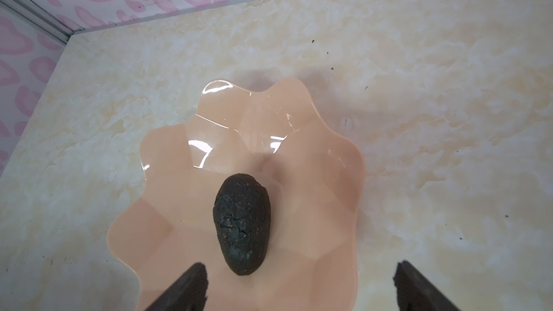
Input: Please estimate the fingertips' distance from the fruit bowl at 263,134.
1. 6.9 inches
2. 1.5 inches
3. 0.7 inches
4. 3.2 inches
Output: 1
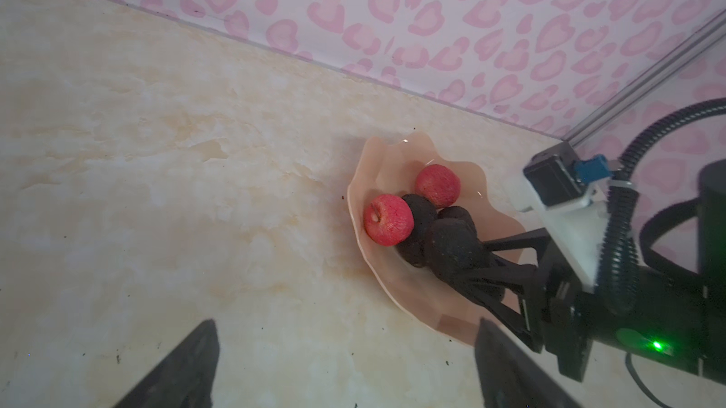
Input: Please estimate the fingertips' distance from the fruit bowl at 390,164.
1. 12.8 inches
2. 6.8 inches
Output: 1
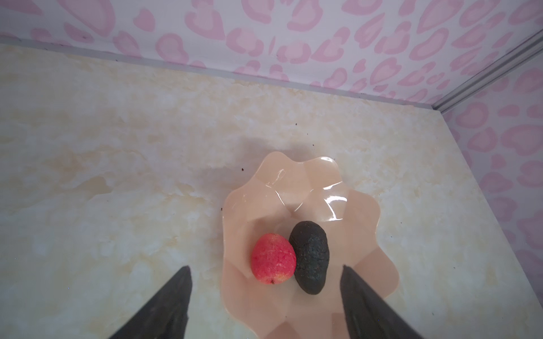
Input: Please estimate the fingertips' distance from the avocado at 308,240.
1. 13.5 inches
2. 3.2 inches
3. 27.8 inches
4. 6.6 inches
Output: 4
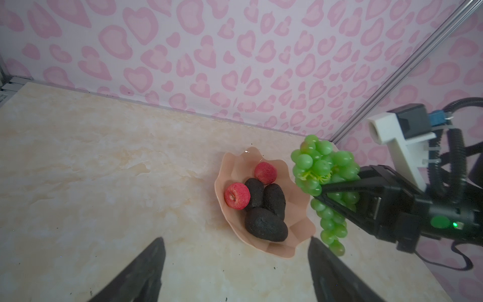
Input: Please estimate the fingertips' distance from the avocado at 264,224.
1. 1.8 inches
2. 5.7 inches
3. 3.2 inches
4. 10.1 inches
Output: 4
